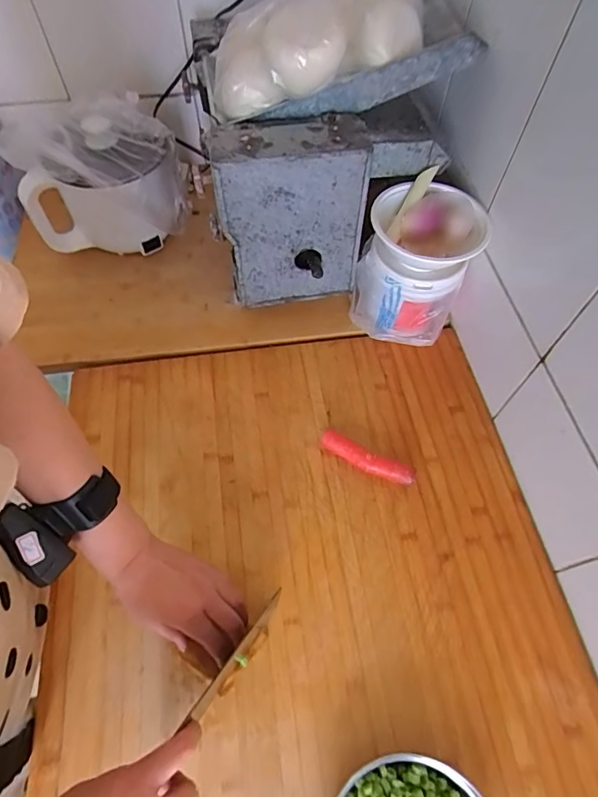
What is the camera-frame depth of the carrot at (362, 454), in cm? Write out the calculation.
Edge pixels: (321, 437), (413, 482)
Physical size parallel to the image plane ≈ 12.8 cm
Apparent size = √((413 - 321)² + (482 - 437)²) = 102 px
Focal length ≈ 460 px
Depth = focal length · physical size / apparent size = 460 · 12.8 / 102 = 57.7 cm
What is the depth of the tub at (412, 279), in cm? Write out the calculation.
Edge pixels: (440, 183), (399, 344)
Physical size parallel to the image plane ≈ 22.8 cm
Apparent size = √((440 - 399)² + (344 - 183)²) = 166 px
Depth = focal length · physical size / apparent size = 460 · 22.8 / 166 = 63.2 cm
